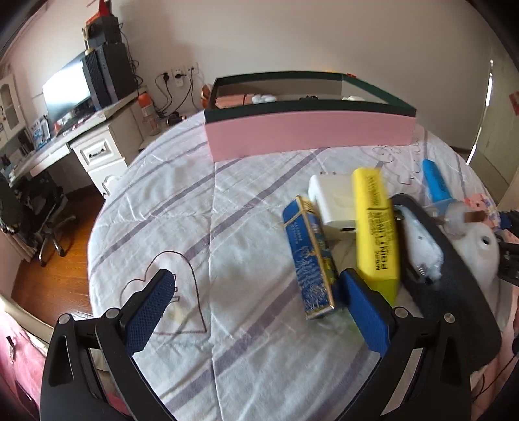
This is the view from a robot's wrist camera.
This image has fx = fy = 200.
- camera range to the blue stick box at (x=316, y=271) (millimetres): 100
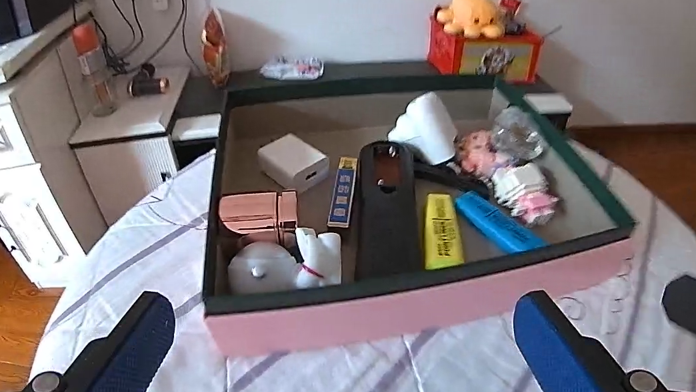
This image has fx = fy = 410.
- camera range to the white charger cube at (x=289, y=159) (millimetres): 337
